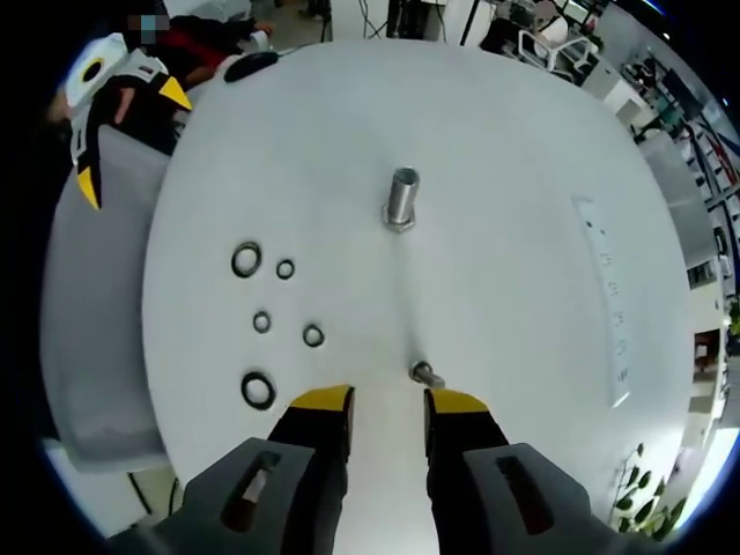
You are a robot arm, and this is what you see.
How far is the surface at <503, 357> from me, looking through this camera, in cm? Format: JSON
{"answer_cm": 19.5}

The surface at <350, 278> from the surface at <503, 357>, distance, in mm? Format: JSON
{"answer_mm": 154}

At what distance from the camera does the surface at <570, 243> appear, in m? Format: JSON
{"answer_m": 0.227}

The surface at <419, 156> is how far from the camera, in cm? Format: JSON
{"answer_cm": 23.9}

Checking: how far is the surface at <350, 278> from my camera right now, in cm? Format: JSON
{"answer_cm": 20.5}

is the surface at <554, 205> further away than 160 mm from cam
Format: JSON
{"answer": true}

